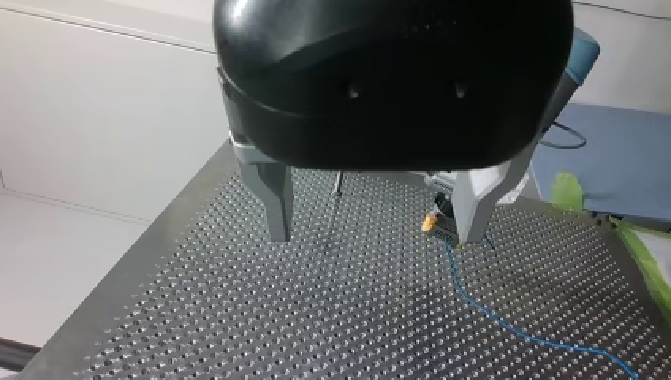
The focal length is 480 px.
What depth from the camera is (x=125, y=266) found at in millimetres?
627

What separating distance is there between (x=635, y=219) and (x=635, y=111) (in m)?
0.541

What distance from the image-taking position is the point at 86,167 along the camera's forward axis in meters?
1.686

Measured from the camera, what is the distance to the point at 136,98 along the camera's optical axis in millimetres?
1506

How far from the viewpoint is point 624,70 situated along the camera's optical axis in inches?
53.32

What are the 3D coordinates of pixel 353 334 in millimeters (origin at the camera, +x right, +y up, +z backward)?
(16, -162, -600)

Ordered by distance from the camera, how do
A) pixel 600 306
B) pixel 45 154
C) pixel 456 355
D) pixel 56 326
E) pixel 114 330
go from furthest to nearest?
pixel 45 154, pixel 56 326, pixel 600 306, pixel 456 355, pixel 114 330

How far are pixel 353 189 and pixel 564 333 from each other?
43.1cm

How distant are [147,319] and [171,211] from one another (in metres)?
0.224

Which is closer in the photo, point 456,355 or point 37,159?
point 456,355

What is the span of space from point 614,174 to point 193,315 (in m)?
1.010

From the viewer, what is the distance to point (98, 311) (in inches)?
21.92

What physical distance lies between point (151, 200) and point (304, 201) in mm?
1075

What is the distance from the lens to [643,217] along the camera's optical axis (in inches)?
40.24

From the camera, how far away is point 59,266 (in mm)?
1613

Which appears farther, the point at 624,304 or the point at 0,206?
the point at 0,206

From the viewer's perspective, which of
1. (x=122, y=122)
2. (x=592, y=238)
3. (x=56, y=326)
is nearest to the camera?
(x=592, y=238)

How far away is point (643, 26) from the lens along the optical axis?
1284 mm

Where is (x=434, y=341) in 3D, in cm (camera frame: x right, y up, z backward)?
(12.0, -17.4, -61.6)

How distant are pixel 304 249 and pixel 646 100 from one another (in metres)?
1.207

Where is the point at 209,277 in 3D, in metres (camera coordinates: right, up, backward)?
(-0.174, -0.097, -0.639)

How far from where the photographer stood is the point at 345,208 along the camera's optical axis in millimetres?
852

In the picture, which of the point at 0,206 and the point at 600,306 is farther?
the point at 0,206
